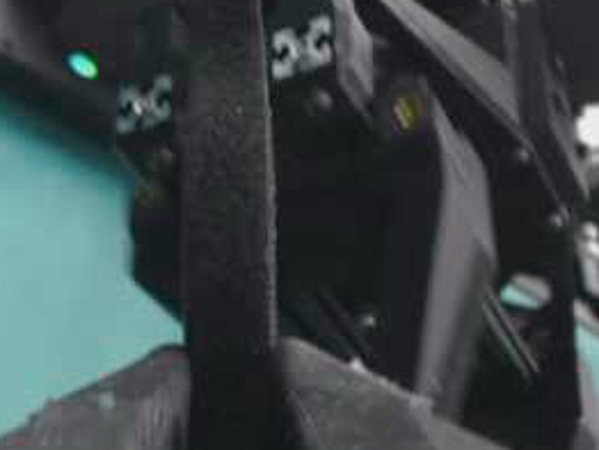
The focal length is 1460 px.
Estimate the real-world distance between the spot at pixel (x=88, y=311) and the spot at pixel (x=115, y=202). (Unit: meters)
0.080m
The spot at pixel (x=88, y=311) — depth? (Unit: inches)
22.7in
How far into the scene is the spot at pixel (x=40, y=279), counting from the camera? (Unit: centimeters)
57.3cm
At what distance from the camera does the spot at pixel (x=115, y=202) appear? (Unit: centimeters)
64.1cm
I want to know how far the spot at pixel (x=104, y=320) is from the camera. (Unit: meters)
0.578m
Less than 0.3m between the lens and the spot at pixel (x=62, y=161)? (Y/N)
N
